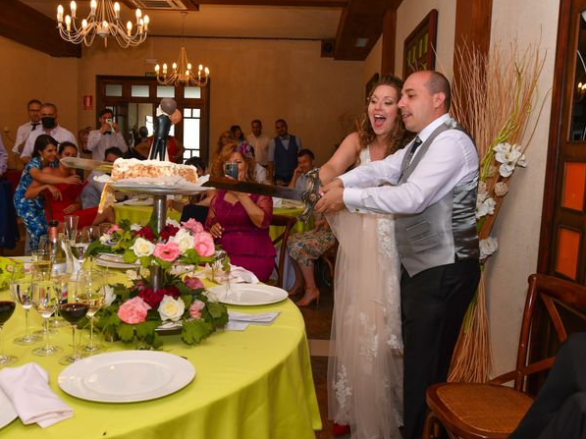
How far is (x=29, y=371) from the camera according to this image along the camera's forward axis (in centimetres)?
126

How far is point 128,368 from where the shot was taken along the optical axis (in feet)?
4.51

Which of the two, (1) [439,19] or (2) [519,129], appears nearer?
(2) [519,129]

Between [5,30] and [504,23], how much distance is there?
27.7 ft

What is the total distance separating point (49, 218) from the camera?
4.74 m

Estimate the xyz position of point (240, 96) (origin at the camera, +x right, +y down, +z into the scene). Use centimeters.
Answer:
(-107, -253, 1200)

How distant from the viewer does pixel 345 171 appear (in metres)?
2.91

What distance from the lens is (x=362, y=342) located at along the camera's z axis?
8.50 feet

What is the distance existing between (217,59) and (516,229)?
32.6 feet

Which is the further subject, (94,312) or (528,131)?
(528,131)

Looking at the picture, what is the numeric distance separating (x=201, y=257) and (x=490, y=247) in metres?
1.74

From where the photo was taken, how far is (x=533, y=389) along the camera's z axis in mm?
2586

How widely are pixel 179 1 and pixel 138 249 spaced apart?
6802 millimetres

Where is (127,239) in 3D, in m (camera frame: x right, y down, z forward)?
(-0.47, 0.06, 1.64)

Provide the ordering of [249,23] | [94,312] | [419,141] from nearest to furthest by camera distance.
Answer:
1. [94,312]
2. [419,141]
3. [249,23]

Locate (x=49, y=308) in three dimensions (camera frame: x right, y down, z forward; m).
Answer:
(-0.63, 0.23, 1.49)

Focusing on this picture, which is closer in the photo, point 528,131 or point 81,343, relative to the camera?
point 81,343

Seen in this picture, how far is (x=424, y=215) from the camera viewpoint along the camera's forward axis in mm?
2273

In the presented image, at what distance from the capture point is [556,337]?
98.2 inches

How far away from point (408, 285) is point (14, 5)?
8.77 meters

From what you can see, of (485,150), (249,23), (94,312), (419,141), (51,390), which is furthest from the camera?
(249,23)

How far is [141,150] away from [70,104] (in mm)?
4642

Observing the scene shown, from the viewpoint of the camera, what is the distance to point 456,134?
2222 mm
